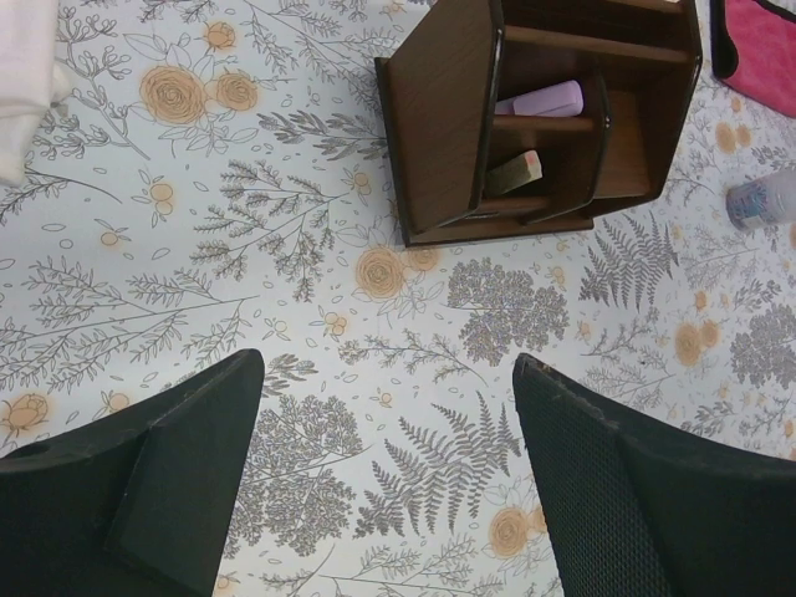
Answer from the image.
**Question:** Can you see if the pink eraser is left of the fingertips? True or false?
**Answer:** False

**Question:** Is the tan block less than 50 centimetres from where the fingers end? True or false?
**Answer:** True

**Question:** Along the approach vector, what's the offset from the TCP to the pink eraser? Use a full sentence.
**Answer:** The forward offset of the pink eraser from the gripper's fingertips along the gripper's axis is 23.4 centimetres.

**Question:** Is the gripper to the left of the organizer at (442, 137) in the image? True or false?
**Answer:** True

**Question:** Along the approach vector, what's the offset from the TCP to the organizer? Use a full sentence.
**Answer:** Measured along the approach axis, the fingertips are short of the organizer by 20.0 centimetres.

